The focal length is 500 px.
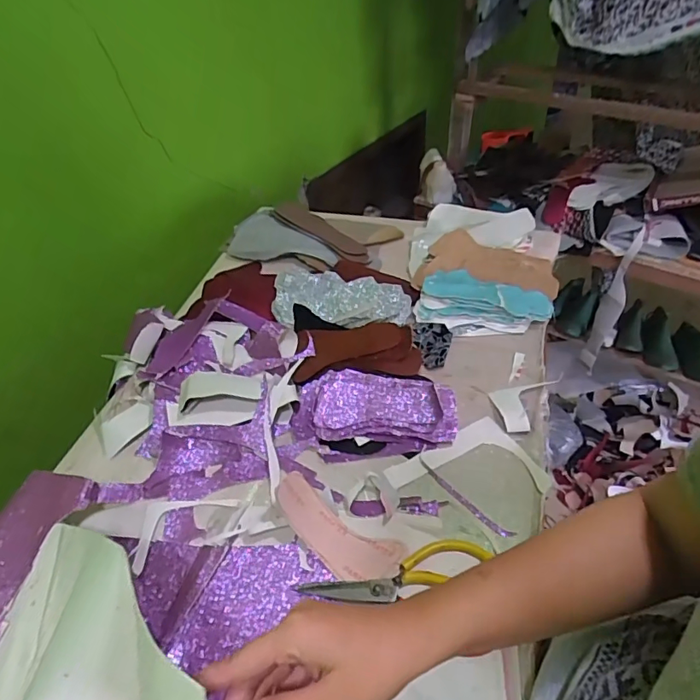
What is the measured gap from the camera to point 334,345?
28.48 inches

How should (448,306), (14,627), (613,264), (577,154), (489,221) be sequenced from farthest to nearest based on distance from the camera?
(577,154) > (613,264) > (489,221) > (448,306) > (14,627)

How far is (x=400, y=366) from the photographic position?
71.9cm

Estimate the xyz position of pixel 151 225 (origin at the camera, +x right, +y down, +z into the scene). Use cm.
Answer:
(-50.1, -31.4, 125.9)

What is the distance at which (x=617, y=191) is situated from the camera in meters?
1.16

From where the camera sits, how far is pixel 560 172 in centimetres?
123.4

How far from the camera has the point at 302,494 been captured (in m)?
0.56

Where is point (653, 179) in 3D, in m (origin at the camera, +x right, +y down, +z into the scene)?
(0.724, -0.406, 1.189)

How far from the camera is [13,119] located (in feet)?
3.31

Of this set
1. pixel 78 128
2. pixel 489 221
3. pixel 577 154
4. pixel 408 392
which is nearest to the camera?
pixel 408 392

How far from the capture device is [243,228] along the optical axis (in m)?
1.02

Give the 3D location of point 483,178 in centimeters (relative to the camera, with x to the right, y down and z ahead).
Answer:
(35.3, -45.2, 131.7)

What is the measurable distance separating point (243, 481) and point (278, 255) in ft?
1.53

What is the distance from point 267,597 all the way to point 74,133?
3.340ft

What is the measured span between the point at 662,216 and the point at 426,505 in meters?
0.95

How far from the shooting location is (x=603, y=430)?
1509 millimetres

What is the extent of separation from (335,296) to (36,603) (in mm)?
545

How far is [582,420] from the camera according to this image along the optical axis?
1.56 meters

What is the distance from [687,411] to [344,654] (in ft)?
5.44

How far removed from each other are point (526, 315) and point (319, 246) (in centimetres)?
39.2

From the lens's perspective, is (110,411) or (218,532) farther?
(110,411)

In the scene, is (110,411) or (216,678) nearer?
(216,678)

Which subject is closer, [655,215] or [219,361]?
[219,361]
